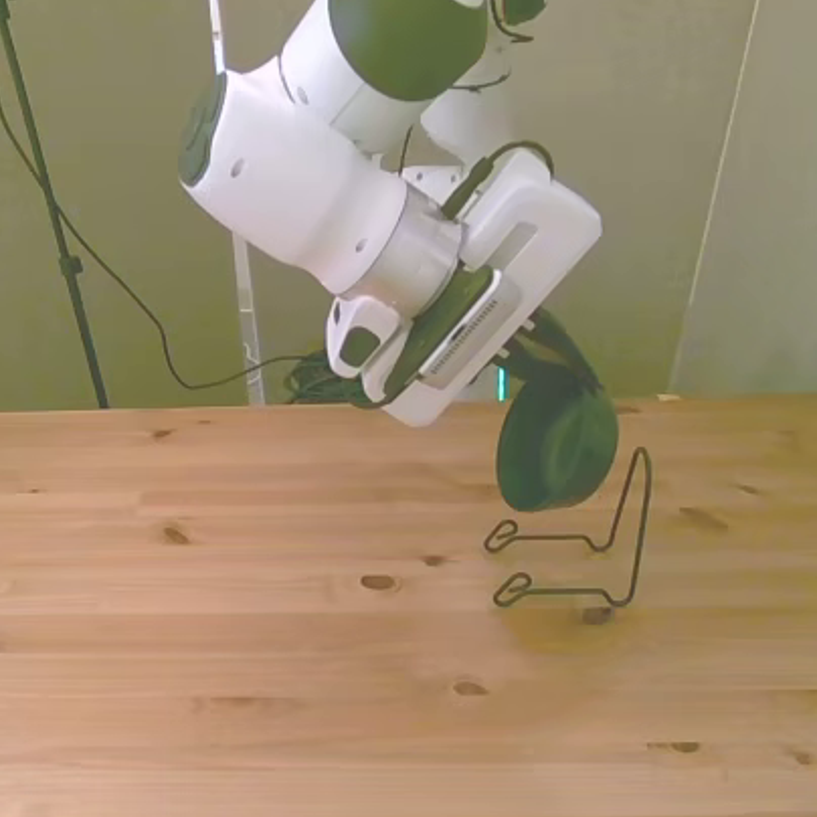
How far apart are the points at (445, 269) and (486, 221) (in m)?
0.04
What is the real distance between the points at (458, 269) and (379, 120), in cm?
10.5
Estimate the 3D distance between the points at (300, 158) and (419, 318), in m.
0.14
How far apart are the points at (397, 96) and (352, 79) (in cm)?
2.8
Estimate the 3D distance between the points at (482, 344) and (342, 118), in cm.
17.8
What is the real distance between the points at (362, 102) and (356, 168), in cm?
4.3
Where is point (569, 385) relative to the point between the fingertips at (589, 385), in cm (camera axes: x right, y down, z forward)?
-2.0, 0.1, -1.5
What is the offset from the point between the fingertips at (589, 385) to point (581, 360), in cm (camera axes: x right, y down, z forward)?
-1.4, -1.5, -2.6
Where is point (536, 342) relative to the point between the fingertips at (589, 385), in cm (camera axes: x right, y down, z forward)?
-5.1, -2.7, -4.0
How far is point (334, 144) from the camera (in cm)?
47.4
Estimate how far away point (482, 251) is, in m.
0.52
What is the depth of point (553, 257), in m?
0.53
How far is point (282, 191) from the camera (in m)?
0.46
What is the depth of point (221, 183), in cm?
46.3
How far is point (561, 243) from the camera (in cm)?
52.2
